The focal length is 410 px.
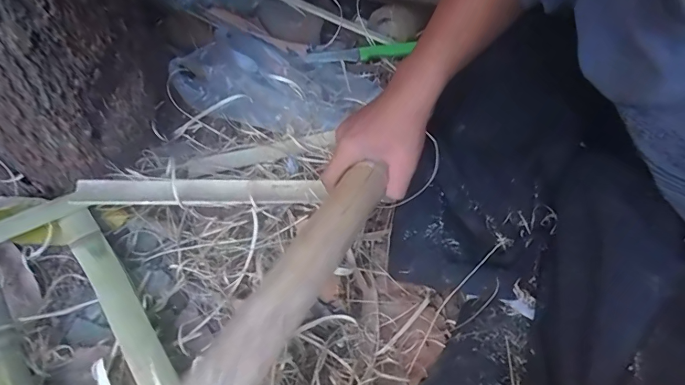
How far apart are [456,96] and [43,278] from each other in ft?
1.500

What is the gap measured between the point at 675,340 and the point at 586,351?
57 millimetres

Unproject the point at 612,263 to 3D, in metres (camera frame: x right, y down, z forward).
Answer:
(0.190, 0.050, 0.288)

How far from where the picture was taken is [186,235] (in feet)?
1.432

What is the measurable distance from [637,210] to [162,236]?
439 mm

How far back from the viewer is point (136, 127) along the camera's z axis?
0.464m

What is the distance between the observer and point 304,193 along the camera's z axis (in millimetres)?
443

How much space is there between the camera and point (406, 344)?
389mm

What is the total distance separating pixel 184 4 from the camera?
25.32 inches

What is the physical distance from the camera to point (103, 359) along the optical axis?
1.123 ft

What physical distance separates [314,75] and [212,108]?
167 mm

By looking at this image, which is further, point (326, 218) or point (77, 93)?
point (77, 93)

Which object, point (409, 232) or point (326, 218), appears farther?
point (409, 232)

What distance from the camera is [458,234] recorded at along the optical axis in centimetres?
42.6

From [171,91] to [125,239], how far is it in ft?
0.699

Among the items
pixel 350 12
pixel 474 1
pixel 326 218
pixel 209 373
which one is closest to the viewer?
pixel 209 373

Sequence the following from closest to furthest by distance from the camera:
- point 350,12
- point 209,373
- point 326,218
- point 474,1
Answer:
point 209,373 < point 326,218 < point 474,1 < point 350,12

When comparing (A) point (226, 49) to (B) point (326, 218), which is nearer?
(B) point (326, 218)

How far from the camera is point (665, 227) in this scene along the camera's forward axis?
311mm

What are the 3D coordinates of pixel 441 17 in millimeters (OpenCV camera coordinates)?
(96, -170, 397)

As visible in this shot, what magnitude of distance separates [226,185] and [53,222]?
0.172 meters

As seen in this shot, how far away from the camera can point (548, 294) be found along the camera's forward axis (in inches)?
12.98

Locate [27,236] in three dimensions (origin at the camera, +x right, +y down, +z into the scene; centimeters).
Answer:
(-30.8, 4.3, 40.1)
